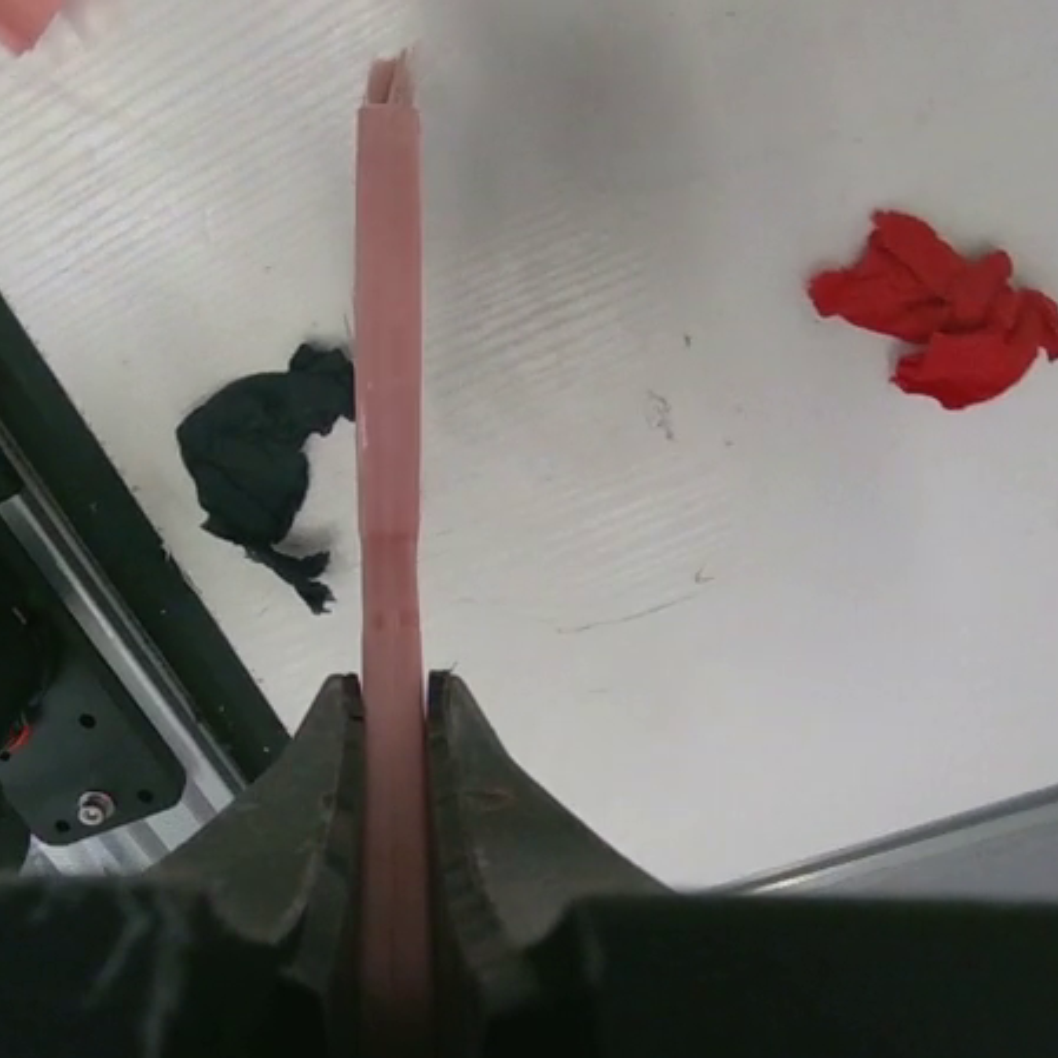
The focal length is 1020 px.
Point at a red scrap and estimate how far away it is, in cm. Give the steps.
Location: (929, 295)
Edge pixels: (867, 240), (1015, 382)
Span in the image = sqrt((1015 - 867)**2 + (382 - 240)**2) = 205 px
Real span ~ 5.7 cm
Distance = focal length * real span / span in the image = 1020 * 5.7 / 205 = 28.4 cm
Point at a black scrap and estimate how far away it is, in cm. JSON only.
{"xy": [241, 434], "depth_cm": 32.0}
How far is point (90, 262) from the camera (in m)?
0.302
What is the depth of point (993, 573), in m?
0.338
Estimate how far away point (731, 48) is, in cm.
26.7
